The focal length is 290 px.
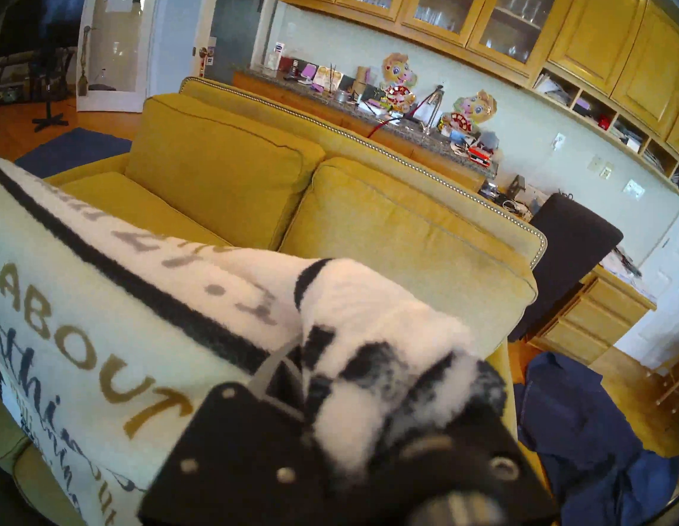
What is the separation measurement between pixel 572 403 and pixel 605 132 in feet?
5.363

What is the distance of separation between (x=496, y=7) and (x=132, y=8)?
334.0cm

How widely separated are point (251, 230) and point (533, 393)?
174.8 cm

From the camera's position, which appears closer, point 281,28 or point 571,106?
point 571,106

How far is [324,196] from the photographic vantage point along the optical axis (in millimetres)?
734

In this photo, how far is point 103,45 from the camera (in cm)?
232.7

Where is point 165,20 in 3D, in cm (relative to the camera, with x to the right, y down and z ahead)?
(-185.3, -255.5, 247.4)

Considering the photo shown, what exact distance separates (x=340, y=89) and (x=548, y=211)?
149.4cm

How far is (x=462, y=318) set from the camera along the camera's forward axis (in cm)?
66.9

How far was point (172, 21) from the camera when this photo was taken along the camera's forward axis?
2458mm

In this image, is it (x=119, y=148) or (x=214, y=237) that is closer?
(x=214, y=237)

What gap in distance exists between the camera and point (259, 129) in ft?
2.614

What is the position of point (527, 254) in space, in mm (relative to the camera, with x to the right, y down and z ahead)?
(556, -24, 802)

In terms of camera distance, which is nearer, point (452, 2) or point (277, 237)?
point (277, 237)

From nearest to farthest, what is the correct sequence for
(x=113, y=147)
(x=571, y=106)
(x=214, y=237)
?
(x=214, y=237) → (x=571, y=106) → (x=113, y=147)

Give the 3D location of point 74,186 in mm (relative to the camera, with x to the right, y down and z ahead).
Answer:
(-736, -210, 687)

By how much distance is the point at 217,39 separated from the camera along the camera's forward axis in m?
1.860

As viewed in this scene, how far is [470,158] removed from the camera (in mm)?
1486

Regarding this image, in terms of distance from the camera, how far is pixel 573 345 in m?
1.713

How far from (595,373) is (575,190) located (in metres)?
1.301

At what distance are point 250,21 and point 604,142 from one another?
272.3cm

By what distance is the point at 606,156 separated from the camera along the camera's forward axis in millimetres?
1617

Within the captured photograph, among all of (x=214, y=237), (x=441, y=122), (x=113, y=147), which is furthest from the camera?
(x=113, y=147)
